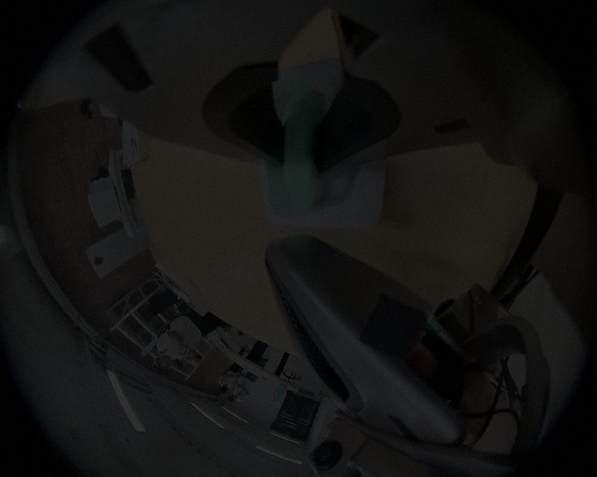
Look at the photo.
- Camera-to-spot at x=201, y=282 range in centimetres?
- In this image, the depth of the spot at x=201, y=282 is roughly 38.3 cm.
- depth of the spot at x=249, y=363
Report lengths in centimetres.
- From the look of it, the spot at x=249, y=363 is 99.9 cm from the camera.
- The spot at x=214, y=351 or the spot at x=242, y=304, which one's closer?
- Between the spot at x=242, y=304 and the spot at x=214, y=351, the one closer to the camera is the spot at x=242, y=304.
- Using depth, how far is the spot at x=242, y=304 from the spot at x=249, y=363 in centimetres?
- From the spot at x=242, y=304 to the spot at x=249, y=363 it is 120.7 cm.
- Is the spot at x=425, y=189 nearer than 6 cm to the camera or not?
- No
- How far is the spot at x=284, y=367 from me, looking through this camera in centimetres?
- Seen from the camera, the spot at x=284, y=367 lies at a depth of 344.3 cm.
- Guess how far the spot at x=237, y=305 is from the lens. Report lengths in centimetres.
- From the look of it, the spot at x=237, y=305 is 35.1 cm from the camera.
